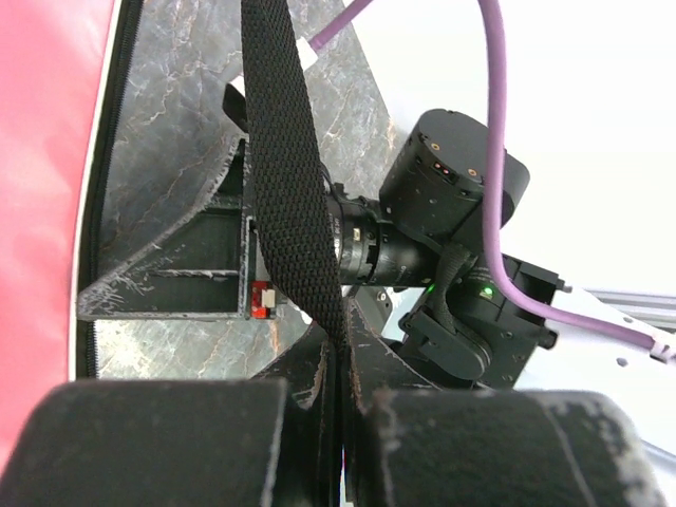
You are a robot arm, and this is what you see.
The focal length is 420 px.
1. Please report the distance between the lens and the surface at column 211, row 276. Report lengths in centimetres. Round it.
Roughly 22 centimetres.
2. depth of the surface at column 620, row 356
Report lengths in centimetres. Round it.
Roughly 23 centimetres.
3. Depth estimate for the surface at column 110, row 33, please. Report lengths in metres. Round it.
Roughly 0.24 metres.
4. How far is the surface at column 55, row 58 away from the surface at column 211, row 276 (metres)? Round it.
Roughly 0.14 metres.
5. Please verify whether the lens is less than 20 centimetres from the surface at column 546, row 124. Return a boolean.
False
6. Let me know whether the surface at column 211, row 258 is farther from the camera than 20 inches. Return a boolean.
False
